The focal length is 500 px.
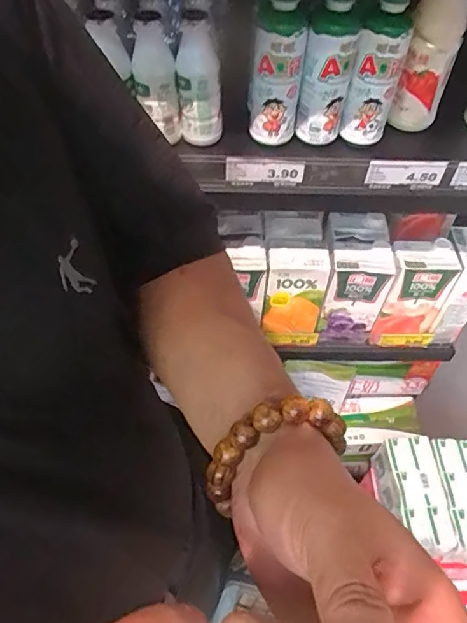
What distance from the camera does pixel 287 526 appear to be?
7.72 inches

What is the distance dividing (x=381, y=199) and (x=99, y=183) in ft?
1.351

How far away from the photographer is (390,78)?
0.574 metres

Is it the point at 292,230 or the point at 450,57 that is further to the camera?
the point at 292,230

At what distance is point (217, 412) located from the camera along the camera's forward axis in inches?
11.08

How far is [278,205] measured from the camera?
601 millimetres

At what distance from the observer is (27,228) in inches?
8.87

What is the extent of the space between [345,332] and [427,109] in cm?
36.9

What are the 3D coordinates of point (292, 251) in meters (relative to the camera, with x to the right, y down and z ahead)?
(0.088, -0.089, 0.743)

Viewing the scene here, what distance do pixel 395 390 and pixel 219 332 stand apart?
0.984 m

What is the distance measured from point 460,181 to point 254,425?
0.483 metres

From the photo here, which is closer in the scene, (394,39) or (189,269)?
(189,269)

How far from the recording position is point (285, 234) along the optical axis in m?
0.764

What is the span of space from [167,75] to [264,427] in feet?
1.516

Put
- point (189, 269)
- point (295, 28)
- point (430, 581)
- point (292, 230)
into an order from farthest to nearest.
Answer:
point (292, 230) → point (295, 28) → point (189, 269) → point (430, 581)

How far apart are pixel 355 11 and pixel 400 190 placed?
0.658ft

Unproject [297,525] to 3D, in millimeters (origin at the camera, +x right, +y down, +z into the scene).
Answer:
(24, 82, 191)

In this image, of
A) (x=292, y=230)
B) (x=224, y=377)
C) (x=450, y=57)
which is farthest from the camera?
(x=292, y=230)

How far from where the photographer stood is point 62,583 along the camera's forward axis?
262 millimetres

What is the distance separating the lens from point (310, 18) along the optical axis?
1.723ft

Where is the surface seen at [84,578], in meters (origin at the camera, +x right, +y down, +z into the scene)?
(-0.082, 0.146, 0.276)

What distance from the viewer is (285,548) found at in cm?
19.7

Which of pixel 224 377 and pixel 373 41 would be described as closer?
pixel 224 377
